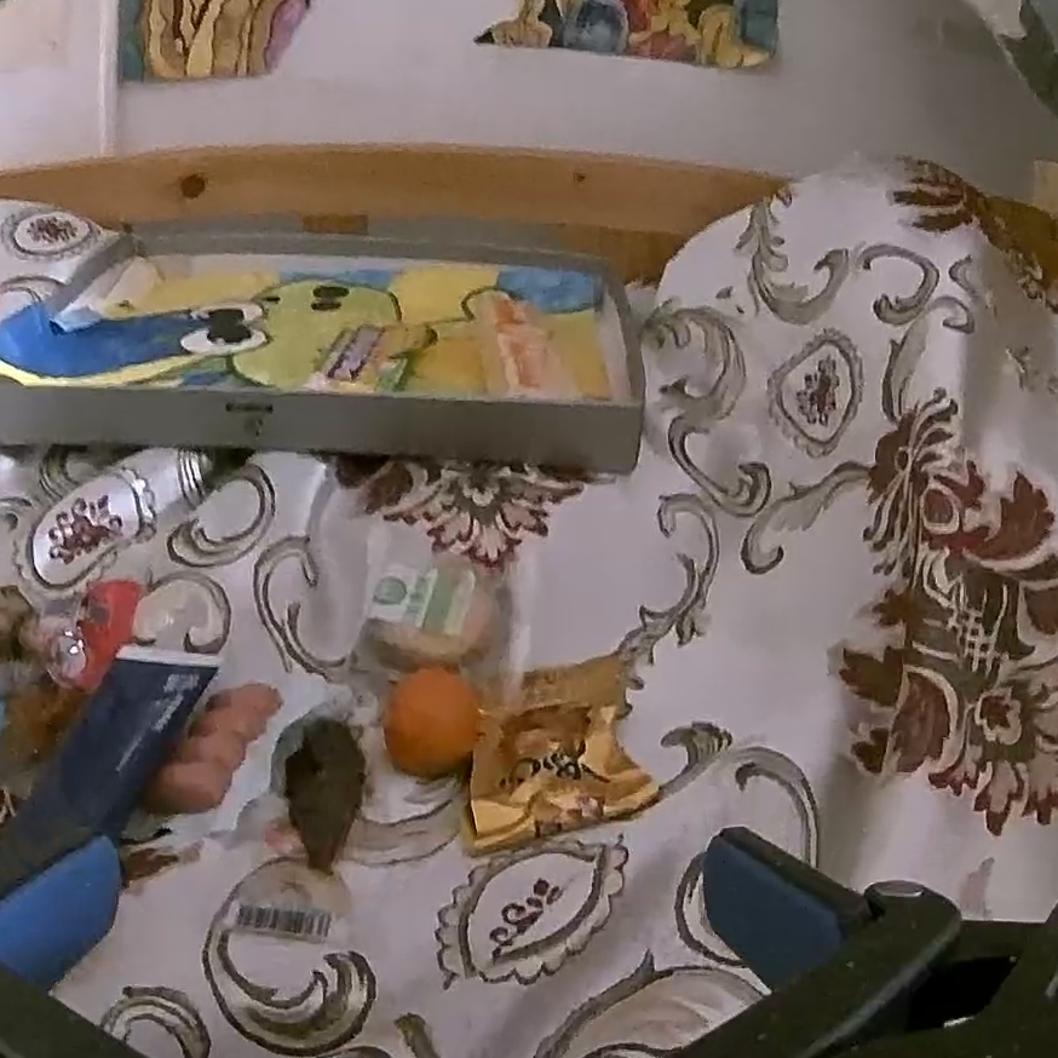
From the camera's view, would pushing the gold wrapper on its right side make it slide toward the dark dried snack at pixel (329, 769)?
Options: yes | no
yes
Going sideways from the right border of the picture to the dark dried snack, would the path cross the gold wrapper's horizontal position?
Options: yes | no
yes
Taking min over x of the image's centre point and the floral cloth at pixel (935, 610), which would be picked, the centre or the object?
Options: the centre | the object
the centre
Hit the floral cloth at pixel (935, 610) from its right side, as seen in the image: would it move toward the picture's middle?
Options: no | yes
yes
